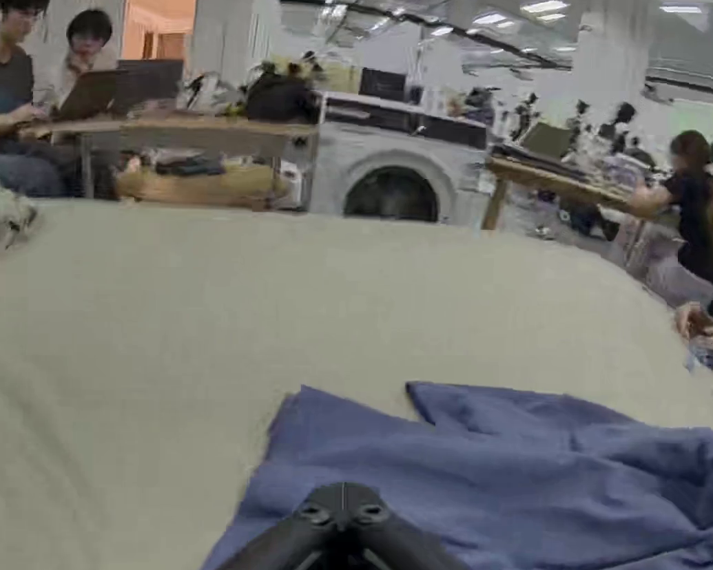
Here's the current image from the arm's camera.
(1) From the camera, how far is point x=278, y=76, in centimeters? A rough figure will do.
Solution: 117 centimeters
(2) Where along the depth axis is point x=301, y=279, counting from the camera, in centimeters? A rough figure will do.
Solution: 61 centimeters
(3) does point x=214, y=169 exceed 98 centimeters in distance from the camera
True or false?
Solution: True
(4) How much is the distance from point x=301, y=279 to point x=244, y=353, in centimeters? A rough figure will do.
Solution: 21 centimeters
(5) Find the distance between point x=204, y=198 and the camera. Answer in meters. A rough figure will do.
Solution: 1.35 meters
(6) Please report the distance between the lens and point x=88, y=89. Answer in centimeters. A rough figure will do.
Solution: 94 centimeters
